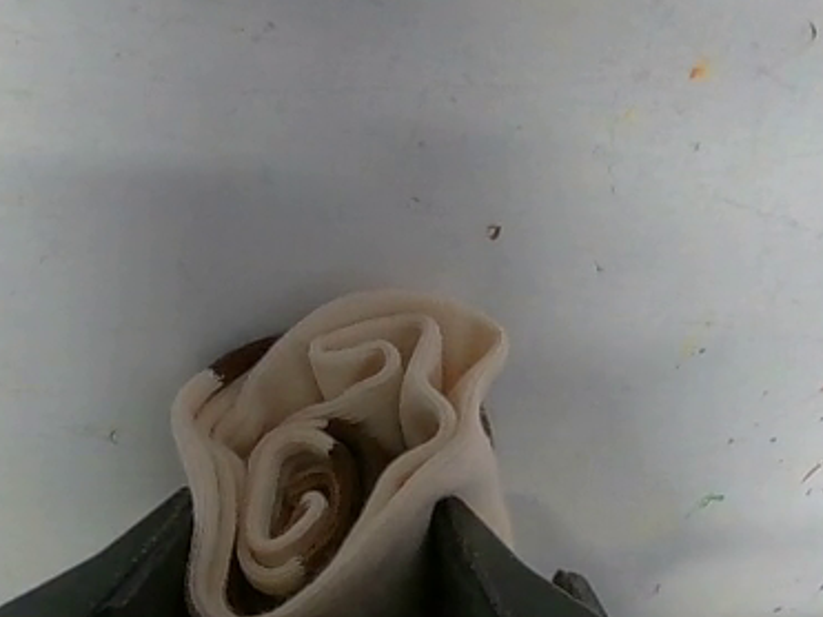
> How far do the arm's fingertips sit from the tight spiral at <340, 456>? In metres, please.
Approximately 0.012 metres.
